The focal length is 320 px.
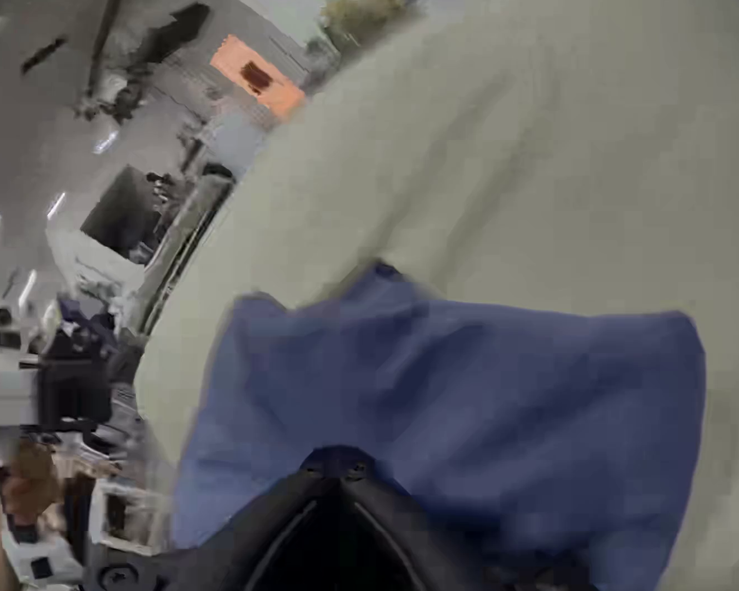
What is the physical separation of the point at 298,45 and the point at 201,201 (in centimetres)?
582.3

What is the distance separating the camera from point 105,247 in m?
5.06

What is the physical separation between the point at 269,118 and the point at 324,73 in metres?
1.90

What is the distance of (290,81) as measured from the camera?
6.08m

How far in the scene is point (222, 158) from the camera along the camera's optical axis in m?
2.38

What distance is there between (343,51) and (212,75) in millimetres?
3250

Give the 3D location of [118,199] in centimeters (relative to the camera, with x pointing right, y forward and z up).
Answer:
(-540.6, 523.1, 223.3)

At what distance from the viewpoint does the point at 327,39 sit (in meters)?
5.39

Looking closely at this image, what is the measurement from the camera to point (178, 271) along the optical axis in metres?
1.61

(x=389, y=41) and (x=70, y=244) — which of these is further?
(x=70, y=244)

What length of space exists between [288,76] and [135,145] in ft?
12.62

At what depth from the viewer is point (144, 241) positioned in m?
5.70

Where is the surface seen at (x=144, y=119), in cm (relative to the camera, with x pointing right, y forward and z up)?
(-516.6, 545.7, 434.5)

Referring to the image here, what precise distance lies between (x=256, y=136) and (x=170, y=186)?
3.43 m

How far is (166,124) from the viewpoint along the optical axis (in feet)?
18.97

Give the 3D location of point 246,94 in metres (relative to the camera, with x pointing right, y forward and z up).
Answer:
(-2.897, 6.427, 5.046)

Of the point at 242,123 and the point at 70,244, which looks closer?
the point at 242,123

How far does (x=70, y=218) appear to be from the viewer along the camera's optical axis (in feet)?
14.66

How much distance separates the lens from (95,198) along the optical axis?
15.933ft

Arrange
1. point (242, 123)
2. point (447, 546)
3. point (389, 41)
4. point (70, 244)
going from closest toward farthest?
point (447, 546) → point (389, 41) → point (242, 123) → point (70, 244)

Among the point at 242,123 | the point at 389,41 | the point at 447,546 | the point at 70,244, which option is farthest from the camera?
the point at 70,244

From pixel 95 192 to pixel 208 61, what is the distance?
4.07 meters
